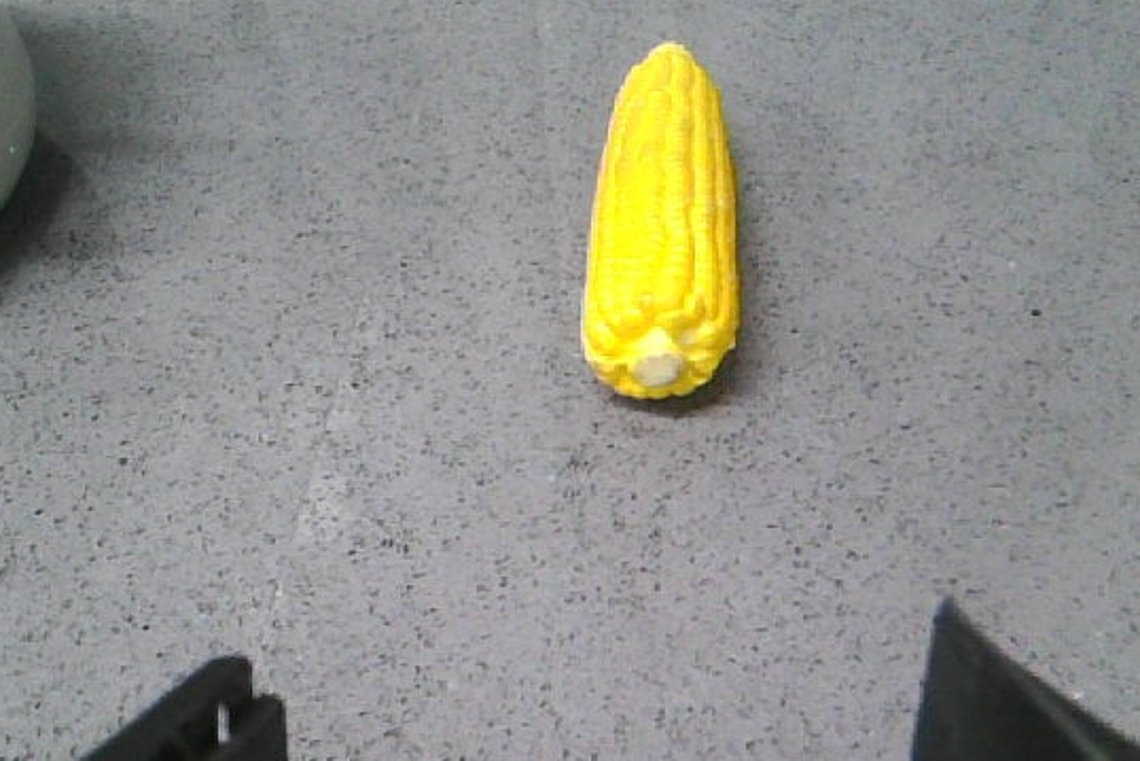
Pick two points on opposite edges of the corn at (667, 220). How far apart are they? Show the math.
Actual span ~ 4.7 cm
Endpoints: (592, 220), (734, 220)
Span in the image = 734 - 592 = 142 px
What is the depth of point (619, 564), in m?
0.306
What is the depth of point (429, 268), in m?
0.391
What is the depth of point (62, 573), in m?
0.311
